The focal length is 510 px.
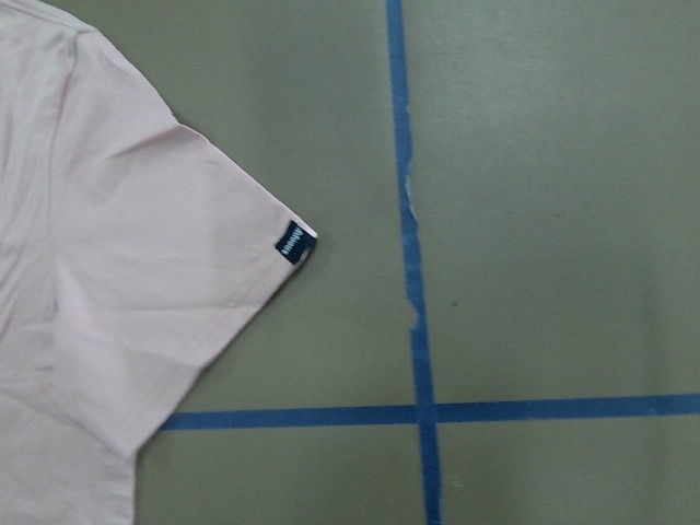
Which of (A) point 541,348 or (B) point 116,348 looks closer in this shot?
(A) point 541,348

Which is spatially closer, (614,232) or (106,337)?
(614,232)

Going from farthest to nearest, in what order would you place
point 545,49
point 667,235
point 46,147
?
point 46,147
point 545,49
point 667,235

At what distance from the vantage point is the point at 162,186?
321 millimetres

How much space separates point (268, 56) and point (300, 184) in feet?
0.288

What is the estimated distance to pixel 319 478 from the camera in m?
0.280

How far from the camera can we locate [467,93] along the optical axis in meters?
0.295

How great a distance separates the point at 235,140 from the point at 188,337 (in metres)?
0.125

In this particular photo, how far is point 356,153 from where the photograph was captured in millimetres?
302

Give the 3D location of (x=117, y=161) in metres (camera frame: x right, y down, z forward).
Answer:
(-0.152, -0.065, 0.328)

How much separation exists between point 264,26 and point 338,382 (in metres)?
0.228

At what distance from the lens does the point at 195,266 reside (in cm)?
31.0

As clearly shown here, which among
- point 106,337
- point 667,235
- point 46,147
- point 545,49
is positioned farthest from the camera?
point 46,147

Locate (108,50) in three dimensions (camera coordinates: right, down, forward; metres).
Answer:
(-0.164, -0.142, 0.341)

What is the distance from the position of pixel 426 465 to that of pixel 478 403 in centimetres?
4.4

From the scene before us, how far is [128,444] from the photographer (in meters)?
0.302

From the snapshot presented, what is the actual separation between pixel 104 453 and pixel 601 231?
31.3 cm

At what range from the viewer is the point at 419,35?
30.5cm

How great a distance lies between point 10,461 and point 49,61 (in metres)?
0.266

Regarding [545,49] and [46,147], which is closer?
[545,49]

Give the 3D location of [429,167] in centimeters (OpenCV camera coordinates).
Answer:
(4.5, -5.4, 29.3)

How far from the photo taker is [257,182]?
311 mm

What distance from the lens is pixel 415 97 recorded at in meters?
0.300
